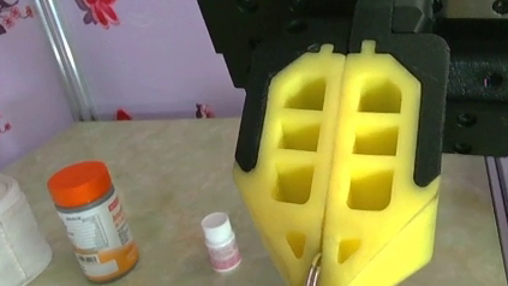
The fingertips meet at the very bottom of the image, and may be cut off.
[INFO] axial distance tip to the orange-capped plastic bottle at (88,203) (centimeters): 26
[INFO] the orange-capped plastic bottle at (88,203) left-right relation to gripper: left
